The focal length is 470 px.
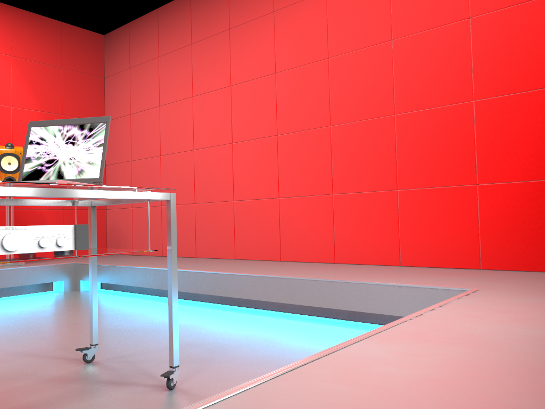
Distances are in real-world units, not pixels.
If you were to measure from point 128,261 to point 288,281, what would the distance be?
6.52 feet

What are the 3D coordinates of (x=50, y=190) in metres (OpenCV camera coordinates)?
(-0.62, -0.04, 1.32)

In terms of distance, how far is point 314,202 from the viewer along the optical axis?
3525 mm

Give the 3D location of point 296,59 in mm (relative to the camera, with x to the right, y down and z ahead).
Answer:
(183, -1117, 3648)

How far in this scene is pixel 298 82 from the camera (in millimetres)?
3631

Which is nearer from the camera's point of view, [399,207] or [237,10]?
[399,207]

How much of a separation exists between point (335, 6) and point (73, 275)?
123 inches

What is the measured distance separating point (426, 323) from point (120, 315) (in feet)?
7.11

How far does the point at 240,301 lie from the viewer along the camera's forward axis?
3.18 metres

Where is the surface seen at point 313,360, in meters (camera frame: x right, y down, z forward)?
(0.09, 0.35, 1.06)

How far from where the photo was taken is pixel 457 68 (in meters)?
2.87

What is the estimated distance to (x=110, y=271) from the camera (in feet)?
12.5

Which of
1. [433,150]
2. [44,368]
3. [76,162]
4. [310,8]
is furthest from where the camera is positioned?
[310,8]

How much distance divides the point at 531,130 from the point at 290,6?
6.68 feet

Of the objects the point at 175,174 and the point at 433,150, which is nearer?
the point at 433,150

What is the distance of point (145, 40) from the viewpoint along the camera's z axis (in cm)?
490

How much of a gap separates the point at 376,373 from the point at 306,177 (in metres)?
2.67

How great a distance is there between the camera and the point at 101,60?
537 centimetres

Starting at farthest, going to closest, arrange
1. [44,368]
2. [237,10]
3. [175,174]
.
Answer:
[175,174] → [237,10] → [44,368]

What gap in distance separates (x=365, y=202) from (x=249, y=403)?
255 cm

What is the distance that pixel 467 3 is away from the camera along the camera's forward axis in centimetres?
283

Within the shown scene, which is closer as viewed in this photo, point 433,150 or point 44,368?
point 44,368

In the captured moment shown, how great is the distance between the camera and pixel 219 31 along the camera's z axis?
13.8 feet
